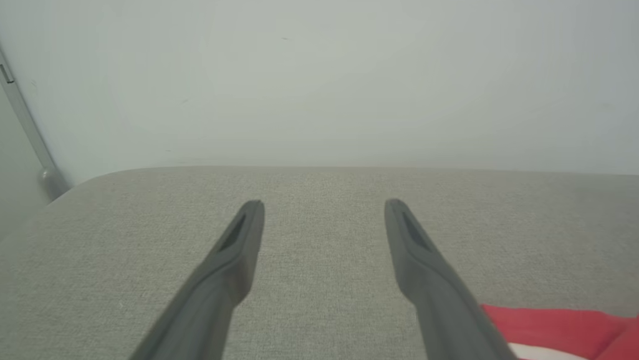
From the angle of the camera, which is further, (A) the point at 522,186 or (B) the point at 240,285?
(A) the point at 522,186

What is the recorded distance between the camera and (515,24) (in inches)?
20.44

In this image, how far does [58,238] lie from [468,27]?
2.197 feet

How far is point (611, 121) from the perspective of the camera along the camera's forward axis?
59.4 cm

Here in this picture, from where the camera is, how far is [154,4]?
540mm

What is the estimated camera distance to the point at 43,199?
707 millimetres

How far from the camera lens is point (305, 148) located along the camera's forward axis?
663 mm

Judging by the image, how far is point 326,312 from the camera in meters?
0.24

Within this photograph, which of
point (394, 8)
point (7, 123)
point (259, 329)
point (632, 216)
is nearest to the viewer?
point (259, 329)

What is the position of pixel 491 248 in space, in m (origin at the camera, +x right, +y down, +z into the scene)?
(0.175, 0.069, 0.298)

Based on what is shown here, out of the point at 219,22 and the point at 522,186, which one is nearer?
the point at 522,186

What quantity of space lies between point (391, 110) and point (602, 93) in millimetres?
427

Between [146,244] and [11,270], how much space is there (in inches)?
5.00

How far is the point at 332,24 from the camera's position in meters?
0.54

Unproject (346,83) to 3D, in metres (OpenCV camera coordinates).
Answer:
(0.053, -0.187, 0.589)

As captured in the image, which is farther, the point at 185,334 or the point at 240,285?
the point at 240,285

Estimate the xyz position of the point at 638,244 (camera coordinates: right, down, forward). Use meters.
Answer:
(0.343, 0.070, 0.296)

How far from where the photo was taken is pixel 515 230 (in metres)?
0.32

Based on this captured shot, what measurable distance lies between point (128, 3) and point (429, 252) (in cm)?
67.1

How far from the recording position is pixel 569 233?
31.6 cm

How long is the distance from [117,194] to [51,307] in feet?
0.62

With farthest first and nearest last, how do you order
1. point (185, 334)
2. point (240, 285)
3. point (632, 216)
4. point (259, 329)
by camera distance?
point (632, 216), point (259, 329), point (240, 285), point (185, 334)

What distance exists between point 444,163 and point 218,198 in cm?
48.9
